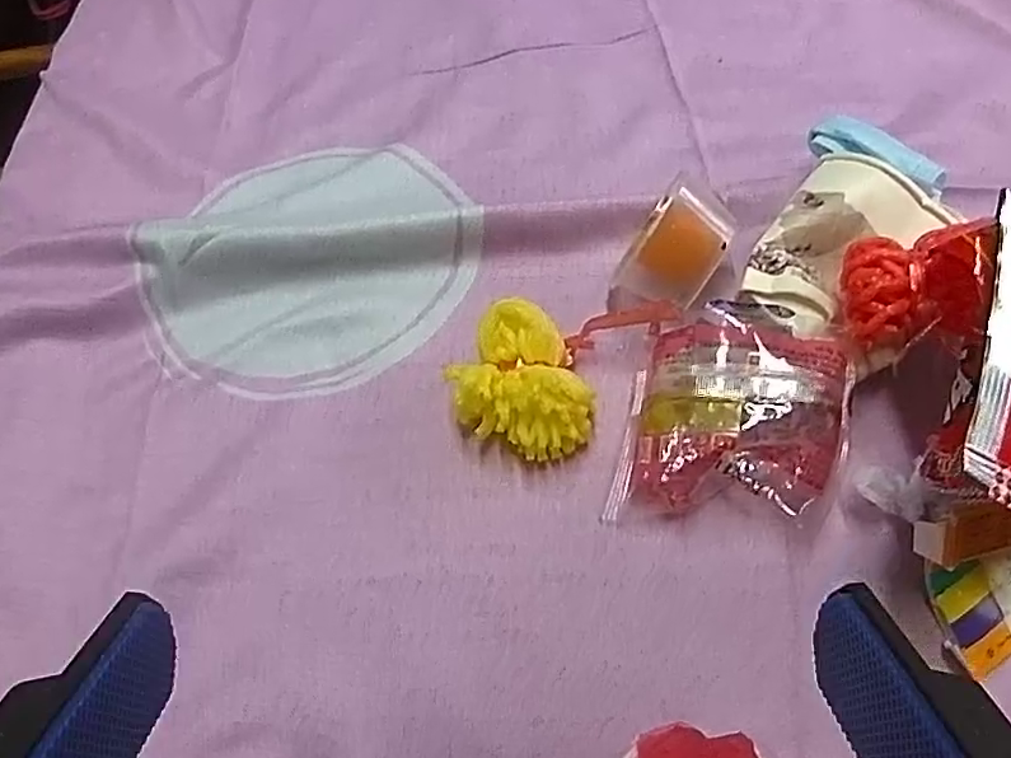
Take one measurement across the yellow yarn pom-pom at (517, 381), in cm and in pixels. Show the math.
Real span ≈ 5.2 cm
Endpoints: (475, 351), (594, 436)
Span in the image = √((594 - 475)² + (436 - 351)²) = 146 px
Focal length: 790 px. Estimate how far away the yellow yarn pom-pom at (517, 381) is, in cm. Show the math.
Depth = focal length · real span / span in the image = 790 · 5.2 / 146 = 28.1 cm
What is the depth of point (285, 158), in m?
0.369
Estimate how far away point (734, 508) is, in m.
0.268
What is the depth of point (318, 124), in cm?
37.9
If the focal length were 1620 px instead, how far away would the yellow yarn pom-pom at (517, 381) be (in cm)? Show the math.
Depth = focal length · real span / span in the image = 1620 · 5.2 / 146 = 57.7 cm
